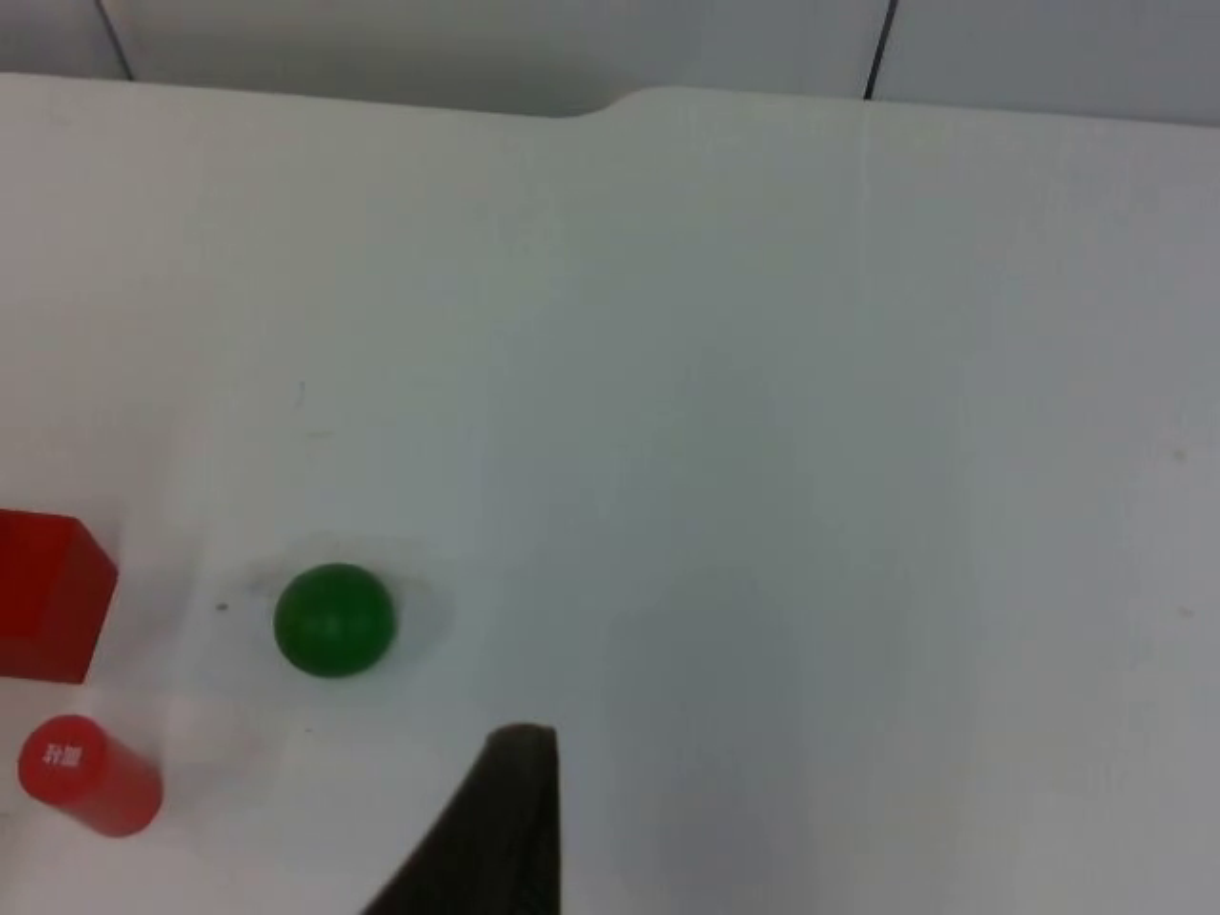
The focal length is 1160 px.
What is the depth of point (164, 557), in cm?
48.0
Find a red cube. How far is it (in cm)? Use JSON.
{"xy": [58, 576], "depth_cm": 42.3}
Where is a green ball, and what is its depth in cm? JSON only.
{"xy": [336, 628], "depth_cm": 43.0}
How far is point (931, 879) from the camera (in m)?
0.424
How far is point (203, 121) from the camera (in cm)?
59.9
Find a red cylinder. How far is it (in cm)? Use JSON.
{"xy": [73, 767], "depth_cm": 37.8}
